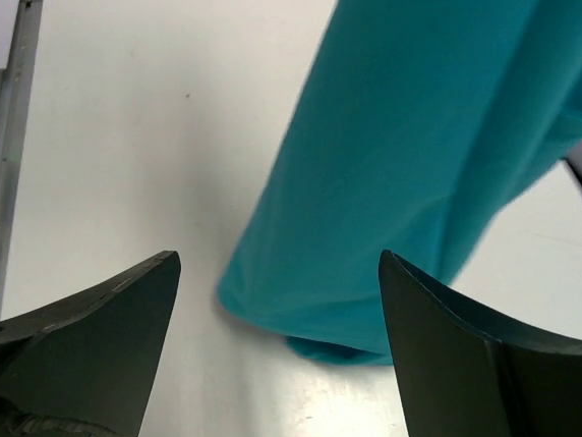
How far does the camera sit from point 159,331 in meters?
0.13

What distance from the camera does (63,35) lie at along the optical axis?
23.52 inches

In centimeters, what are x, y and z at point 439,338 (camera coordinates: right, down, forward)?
(3.4, 2.7, 9.0)

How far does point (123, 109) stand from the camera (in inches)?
21.11

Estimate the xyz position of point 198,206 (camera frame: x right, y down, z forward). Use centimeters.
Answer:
(-10.9, -1.4, 47.4)

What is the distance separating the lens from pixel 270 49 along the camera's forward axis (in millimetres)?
608

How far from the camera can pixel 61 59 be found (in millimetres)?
574

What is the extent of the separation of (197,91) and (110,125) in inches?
4.97

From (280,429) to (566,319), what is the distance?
335 mm

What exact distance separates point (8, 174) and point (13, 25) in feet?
0.88

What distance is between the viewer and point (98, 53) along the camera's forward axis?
58.3 cm

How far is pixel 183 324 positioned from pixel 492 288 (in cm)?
34.4

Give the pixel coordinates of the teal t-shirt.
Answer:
(416, 151)

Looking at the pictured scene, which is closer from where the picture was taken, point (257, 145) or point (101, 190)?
point (101, 190)

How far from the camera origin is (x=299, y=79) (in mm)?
582

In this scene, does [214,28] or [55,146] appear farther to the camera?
[214,28]

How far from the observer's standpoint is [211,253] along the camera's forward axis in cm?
44.8

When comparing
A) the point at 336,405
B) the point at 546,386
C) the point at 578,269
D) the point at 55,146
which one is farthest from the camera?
the point at 55,146
